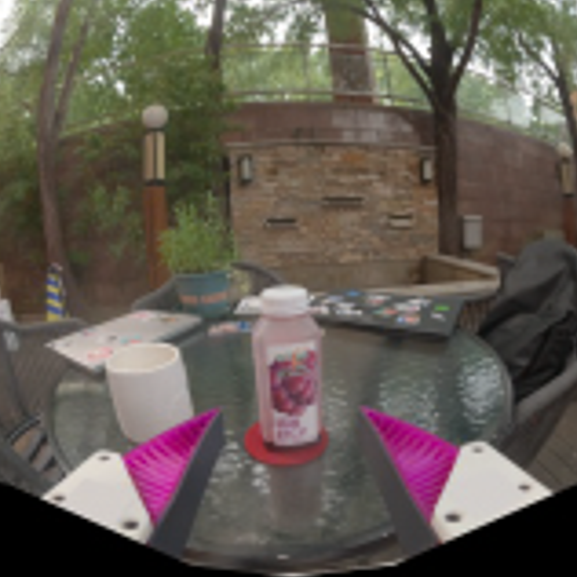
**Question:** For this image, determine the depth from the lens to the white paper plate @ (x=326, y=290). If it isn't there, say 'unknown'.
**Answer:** unknown

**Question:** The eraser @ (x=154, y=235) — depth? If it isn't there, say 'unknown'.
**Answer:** unknown

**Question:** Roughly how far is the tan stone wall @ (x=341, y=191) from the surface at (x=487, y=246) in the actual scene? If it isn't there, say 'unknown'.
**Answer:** approximately 7.2 ft

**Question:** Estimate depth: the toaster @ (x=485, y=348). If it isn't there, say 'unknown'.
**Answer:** unknown

